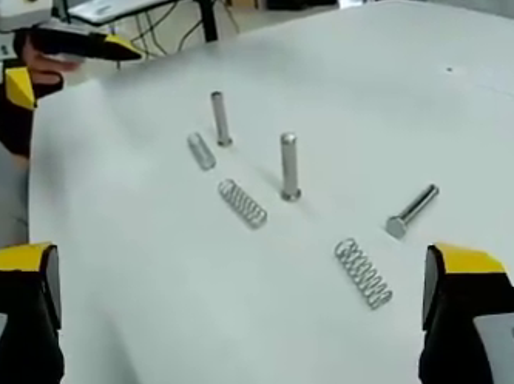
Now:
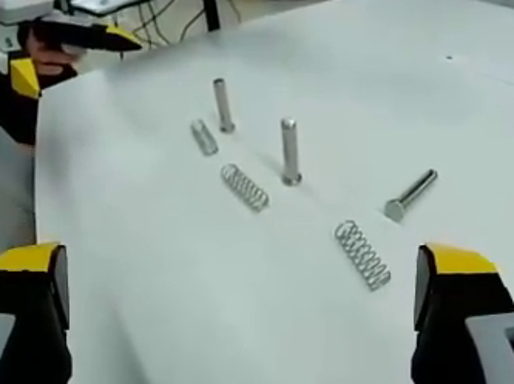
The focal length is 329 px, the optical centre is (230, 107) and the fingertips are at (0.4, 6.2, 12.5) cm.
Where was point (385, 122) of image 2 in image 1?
[384, 136]
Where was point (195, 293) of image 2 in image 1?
[191, 310]
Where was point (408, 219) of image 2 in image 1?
[410, 236]
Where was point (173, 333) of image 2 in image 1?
[169, 347]
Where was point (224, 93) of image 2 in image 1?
[222, 106]
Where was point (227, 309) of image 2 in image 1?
[224, 327]
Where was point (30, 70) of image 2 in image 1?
[25, 79]
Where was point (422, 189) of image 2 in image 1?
[424, 205]
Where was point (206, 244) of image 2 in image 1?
[202, 261]
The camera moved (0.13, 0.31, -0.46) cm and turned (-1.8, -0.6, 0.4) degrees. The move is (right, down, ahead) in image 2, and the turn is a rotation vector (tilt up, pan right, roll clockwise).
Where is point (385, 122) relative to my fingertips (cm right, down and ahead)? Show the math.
In image 1: (384, 136)
Lens distortion: too large to triangulate
Depth by eye ≈ 32.3 cm
Right of the camera ≈ 16.4 cm
Down from the camera ≈ 1.6 cm
From the fingertips = (right, down, depth) − fingertips = (16.4, 1.6, 32.3) − (0.4, 6.2, 12.5) = (16.0, -4.6, 19.8) cm
Would closing now pinch that exact spot? no
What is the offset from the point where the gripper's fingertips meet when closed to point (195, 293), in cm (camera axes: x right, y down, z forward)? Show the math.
In image 1: (191, 310)
Lens distortion: too large to triangulate
Depth by eye ≈ 18.5 cm
Right of the camera ≈ -2.3 cm
Down from the camera ≈ 12.0 cm
From the fingertips = (right, down, depth) − fingertips = (-2.3, 12.0, 18.5) − (0.4, 6.2, 12.5) = (-2.7, 5.8, 6.0) cm
Would closing now pinch that exact spot? no
